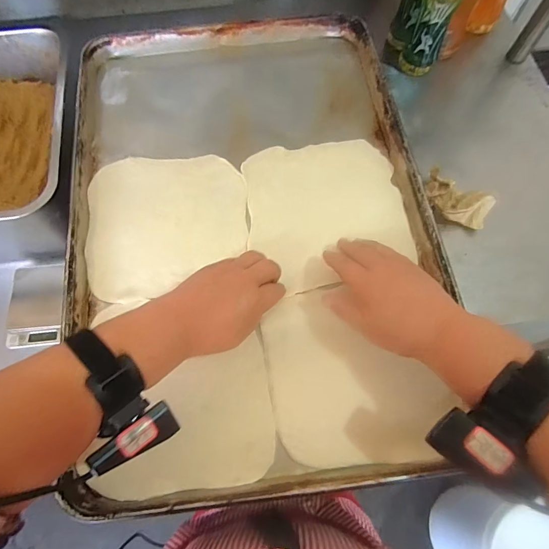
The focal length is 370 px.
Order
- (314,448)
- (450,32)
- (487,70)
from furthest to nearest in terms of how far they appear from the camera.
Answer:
(487,70) > (450,32) > (314,448)

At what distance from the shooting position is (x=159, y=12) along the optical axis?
881 millimetres

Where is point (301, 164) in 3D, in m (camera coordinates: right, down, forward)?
(0.034, -0.139, 0.474)

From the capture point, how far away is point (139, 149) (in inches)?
18.84

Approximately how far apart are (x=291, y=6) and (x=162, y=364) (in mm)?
939

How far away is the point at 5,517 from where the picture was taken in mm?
215

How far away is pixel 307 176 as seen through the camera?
0.468m

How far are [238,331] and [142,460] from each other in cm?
15.6

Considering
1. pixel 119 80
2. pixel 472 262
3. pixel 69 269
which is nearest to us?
pixel 69 269

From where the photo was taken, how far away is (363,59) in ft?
1.786

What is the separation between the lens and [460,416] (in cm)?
26.9

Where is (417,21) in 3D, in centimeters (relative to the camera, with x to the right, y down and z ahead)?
(25.7, -45.5, 69.6)

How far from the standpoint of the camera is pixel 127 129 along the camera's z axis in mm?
489

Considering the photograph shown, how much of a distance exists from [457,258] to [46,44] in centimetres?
75.6

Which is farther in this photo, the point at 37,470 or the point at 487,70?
the point at 487,70

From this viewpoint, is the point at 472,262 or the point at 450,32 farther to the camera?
the point at 450,32

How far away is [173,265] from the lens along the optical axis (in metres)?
0.409

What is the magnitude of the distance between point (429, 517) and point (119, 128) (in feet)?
4.410

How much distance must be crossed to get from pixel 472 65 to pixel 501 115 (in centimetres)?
13.0

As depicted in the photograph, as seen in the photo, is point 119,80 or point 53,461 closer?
point 53,461

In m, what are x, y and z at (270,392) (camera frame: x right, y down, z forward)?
(-0.004, 0.117, 0.355)

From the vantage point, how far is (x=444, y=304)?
297 mm

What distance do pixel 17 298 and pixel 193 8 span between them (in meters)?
0.769
